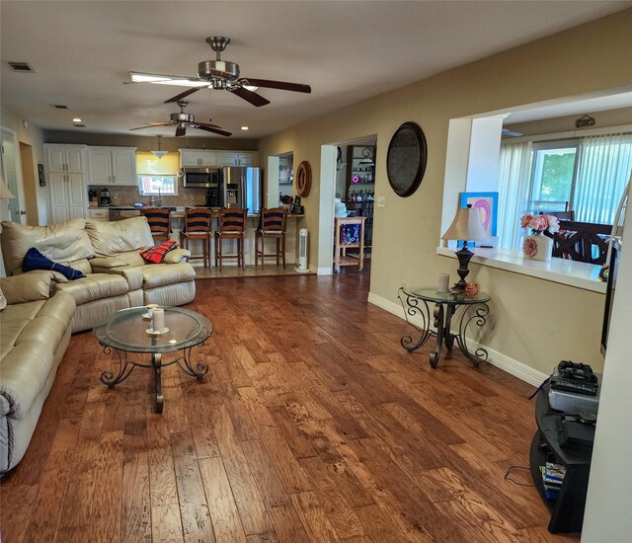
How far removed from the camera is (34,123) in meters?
8.17

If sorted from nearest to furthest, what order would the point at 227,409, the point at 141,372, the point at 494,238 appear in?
the point at 227,409
the point at 141,372
the point at 494,238

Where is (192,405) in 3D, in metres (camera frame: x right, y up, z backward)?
(-0.77, -0.83, -2.88)

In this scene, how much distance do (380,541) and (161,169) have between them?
1016cm

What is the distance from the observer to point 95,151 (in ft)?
31.9

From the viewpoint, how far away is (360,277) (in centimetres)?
702

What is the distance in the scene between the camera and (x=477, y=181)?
4195mm

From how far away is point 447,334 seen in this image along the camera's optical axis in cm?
378

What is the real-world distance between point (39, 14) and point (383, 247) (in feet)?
12.2

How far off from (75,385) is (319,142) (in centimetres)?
490

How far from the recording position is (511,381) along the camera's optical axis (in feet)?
11.0

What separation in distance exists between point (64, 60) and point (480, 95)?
11.3ft

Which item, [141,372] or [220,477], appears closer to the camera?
[220,477]

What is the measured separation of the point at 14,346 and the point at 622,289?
2862 mm

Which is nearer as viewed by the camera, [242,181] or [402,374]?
[402,374]

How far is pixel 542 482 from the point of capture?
81.2 inches

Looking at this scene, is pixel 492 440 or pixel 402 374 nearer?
pixel 492 440

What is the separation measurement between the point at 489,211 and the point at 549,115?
9.65 ft

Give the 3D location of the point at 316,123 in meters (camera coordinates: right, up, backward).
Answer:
(0.01, 2.21, -6.93)

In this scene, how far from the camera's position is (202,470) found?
7.27 feet

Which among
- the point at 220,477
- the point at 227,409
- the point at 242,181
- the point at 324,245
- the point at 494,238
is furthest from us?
the point at 242,181

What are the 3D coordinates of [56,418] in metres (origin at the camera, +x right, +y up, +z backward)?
(-1.49, -0.84, -2.66)

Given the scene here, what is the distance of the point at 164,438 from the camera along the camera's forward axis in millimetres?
2490
